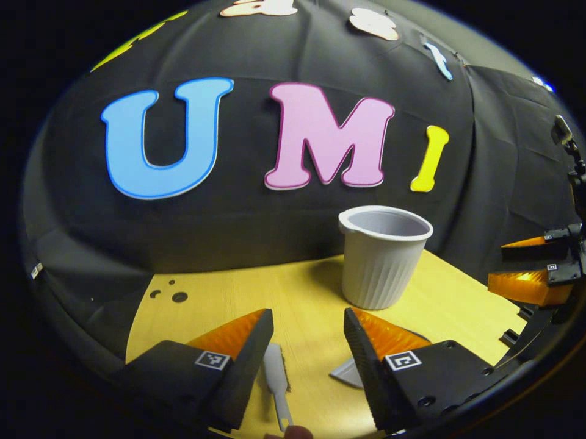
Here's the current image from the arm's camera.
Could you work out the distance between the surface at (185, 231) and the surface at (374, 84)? 62.8 centimetres
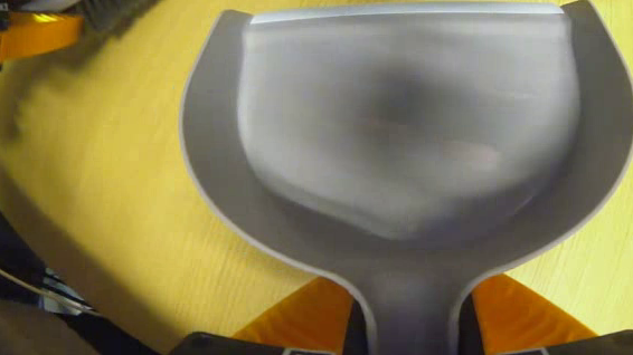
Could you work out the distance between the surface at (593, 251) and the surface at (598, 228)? 1.8 centimetres
